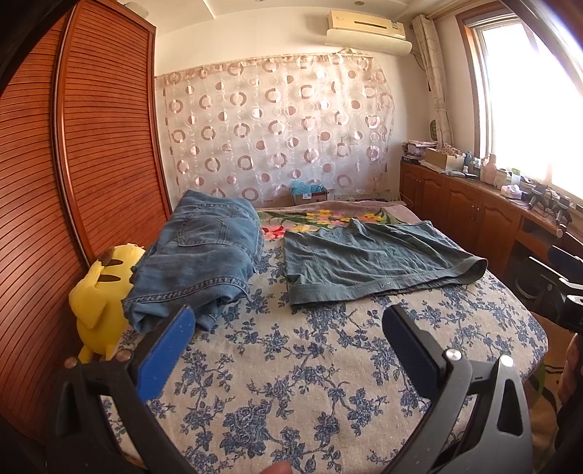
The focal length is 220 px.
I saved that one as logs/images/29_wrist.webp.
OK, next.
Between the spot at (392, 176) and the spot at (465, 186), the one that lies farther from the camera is the spot at (392, 176).
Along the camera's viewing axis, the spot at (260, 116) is 1852mm out.
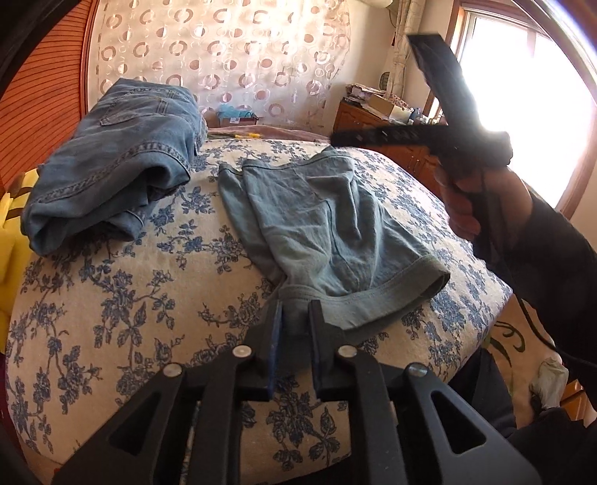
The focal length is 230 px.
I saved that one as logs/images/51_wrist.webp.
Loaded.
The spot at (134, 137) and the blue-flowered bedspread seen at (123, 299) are 135mm apart.
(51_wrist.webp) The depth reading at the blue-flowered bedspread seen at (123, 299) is 140mm.
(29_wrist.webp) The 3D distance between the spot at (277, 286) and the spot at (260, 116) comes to 1956mm.
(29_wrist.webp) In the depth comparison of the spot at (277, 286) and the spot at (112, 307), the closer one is the spot at (277, 286).
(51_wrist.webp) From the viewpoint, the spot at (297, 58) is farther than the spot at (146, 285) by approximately 1369mm.
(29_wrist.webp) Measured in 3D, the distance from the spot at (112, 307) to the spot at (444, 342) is 762mm.
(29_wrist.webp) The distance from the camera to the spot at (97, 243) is 615mm.
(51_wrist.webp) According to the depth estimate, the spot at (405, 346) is 164mm from the camera.
